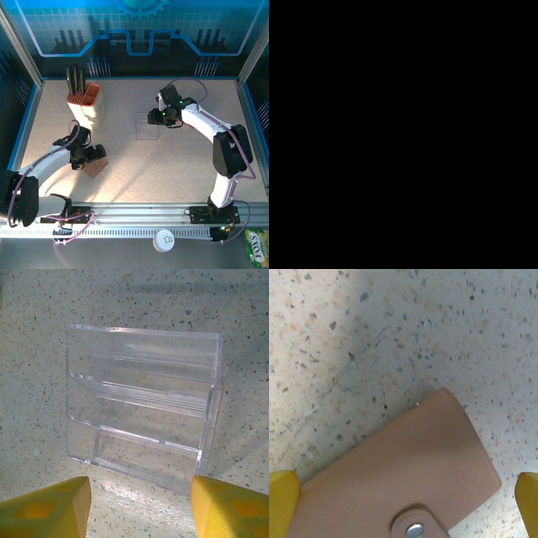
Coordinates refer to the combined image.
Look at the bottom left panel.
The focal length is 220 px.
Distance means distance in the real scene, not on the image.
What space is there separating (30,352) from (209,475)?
8.91 inches

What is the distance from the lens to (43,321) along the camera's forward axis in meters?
0.24

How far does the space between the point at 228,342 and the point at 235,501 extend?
0.13m

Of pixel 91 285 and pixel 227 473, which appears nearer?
pixel 227 473

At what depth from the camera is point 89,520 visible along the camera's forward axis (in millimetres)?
228

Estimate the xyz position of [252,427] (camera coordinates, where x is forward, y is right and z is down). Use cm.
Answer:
(16.5, 9.0, 1.9)

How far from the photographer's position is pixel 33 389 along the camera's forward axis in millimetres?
251

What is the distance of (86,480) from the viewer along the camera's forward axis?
0.09 metres

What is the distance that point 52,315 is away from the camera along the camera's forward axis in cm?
23.6

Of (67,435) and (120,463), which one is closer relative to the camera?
(120,463)

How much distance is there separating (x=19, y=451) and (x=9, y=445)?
18 mm

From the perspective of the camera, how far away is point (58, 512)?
0.206 feet

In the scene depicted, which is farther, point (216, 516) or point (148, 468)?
point (148, 468)

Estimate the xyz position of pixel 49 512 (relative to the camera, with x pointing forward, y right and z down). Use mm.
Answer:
(63, -24, 32)

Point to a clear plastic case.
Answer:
(142,403)

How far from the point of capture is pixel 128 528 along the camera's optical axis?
21.0 cm

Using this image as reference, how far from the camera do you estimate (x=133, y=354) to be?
199 millimetres

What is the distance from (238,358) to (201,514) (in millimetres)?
128
